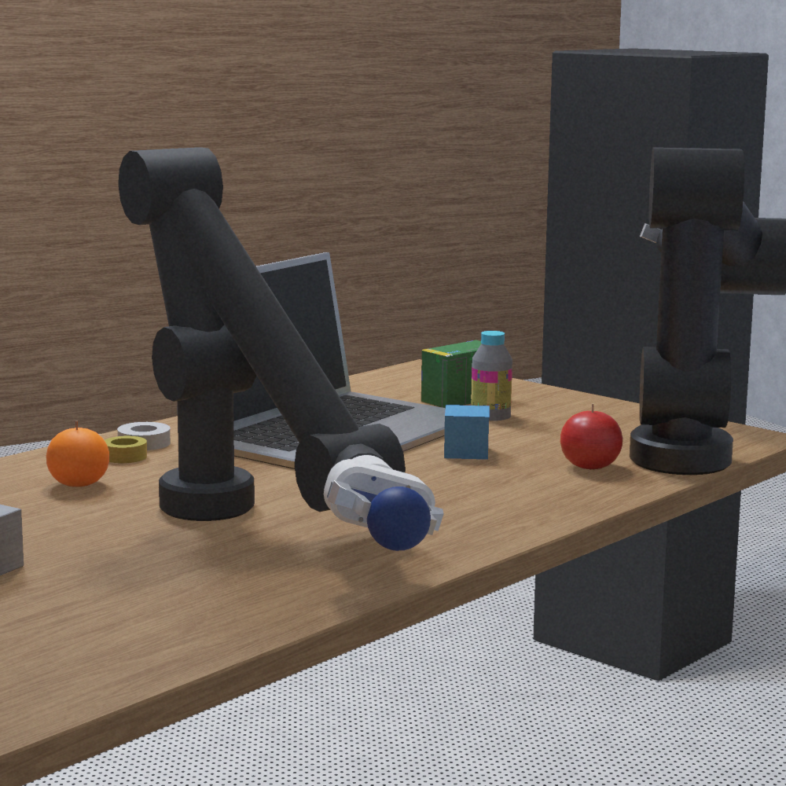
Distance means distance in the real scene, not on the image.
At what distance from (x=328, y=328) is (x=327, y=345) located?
0.073 feet

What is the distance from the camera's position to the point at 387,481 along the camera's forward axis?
1509 millimetres

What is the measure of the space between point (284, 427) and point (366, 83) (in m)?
3.462

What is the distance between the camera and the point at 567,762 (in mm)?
2965

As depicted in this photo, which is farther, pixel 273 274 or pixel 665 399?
pixel 273 274

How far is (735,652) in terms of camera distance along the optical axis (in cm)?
347.0

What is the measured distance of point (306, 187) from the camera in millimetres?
5305

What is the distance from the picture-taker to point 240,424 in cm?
204.3

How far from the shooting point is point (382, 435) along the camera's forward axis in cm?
165.2

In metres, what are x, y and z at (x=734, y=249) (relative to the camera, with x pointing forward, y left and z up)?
(1.907, -0.395, 0.166)

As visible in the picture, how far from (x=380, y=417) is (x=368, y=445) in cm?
45.2

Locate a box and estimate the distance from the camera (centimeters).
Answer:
(448, 374), 217.6 centimeters

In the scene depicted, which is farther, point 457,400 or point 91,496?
point 457,400

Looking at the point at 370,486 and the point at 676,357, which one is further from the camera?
the point at 676,357

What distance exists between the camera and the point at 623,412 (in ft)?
7.152

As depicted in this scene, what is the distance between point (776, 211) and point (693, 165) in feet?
11.544

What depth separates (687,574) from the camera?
332.9 cm

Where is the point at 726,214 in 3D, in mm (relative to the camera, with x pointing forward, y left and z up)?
(1831, -371, 199)

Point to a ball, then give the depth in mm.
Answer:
(398, 518), 1429 mm
